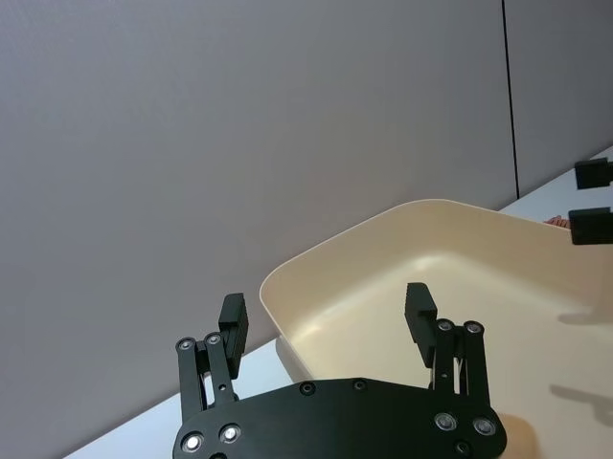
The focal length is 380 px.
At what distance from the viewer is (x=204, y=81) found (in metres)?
0.330

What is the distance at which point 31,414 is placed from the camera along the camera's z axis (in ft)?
1.076

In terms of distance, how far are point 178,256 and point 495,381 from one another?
29.3 cm

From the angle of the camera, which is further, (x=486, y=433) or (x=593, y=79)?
(x=593, y=79)

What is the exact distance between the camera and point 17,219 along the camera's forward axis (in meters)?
0.292

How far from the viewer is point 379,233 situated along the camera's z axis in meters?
0.451

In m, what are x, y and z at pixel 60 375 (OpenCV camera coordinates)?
(-0.220, 0.135, 0.332)

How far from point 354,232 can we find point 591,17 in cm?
47.6

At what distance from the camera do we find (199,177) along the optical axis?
349 millimetres

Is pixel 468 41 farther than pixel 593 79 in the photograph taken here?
No

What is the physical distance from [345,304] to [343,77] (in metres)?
0.248

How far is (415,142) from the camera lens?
0.455 m

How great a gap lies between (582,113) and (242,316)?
0.657m

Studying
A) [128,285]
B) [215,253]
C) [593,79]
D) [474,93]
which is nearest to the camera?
[128,285]

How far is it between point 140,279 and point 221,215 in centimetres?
9.5

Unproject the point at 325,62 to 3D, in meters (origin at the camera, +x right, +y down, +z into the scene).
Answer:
(0.017, -0.162, 0.377)

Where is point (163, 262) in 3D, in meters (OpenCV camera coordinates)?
(-0.135, 0.036, 0.352)

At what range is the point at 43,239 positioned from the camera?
0.303m

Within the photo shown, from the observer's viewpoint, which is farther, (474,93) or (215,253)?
(474,93)

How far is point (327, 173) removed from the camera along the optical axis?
16.14 inches

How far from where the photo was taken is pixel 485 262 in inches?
15.98

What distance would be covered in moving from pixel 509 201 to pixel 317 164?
12.99 inches

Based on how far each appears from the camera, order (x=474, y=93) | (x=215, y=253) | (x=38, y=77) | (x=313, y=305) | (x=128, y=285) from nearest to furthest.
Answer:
1. (x=38, y=77)
2. (x=128, y=285)
3. (x=215, y=253)
4. (x=313, y=305)
5. (x=474, y=93)
